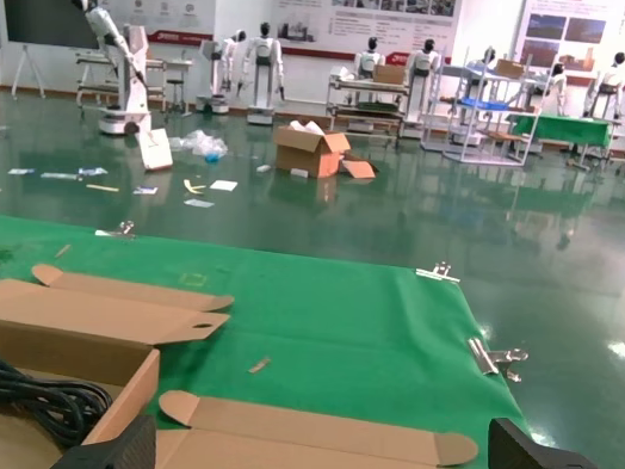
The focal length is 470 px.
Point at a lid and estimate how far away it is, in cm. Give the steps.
Position in the image: (305, 423)
Opposite edges: (175, 409), (476, 454)
Size in the image = sqrt((476 - 175)^2 + (454 - 409)^2) = 304 px
Actual size: about 28.4 cm
Distance from the camera = focal length * actual size / size in the image = 470 * 28.4 / 304 = 43.9 cm
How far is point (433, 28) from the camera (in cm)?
613.4
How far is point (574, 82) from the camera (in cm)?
598.5
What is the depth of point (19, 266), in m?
0.706
